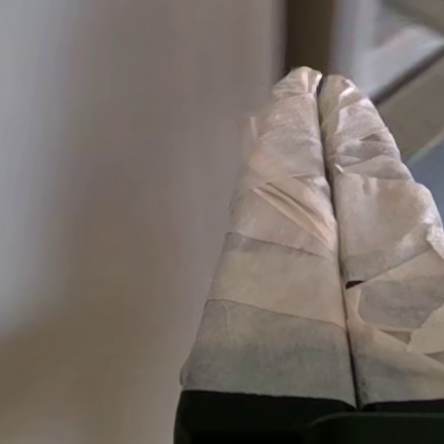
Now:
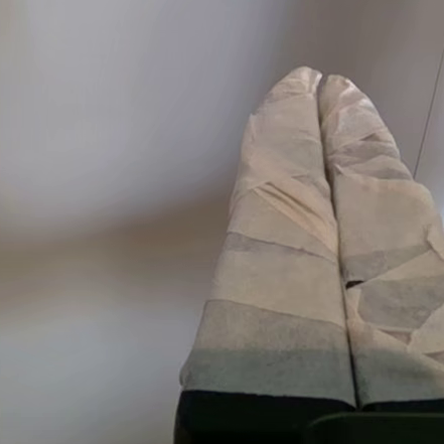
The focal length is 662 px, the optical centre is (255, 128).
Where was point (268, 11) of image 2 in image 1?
out of view
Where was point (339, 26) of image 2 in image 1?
[63, 157]
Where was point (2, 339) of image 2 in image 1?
out of view
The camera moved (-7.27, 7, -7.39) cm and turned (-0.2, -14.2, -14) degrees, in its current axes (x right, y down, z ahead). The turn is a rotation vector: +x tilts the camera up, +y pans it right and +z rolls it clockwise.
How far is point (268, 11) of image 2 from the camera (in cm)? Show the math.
Match in image 1: out of view, so can't triangulate
Estimated depth ≈ 42.1 cm
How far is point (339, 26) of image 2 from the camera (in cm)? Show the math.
Match in image 1: (63, 157)
Lens distortion: small
Without the rotation = (63, 157) rotated by (0.2, 14.2, 14) degrees = (230, 128)
Disparity in x = 230 - 339 = -109 px
Pixels from centre = 230 - 255 = -25 px
Depth = (focal length × move right - pixels from centre × move ahead) / disparity = (662 × (-7.27) - (-25) × (-7.39)) / (-109) = (-4812.74 - 184.75) / (-109) = -4997.49 / (-109) = 45.8 cm
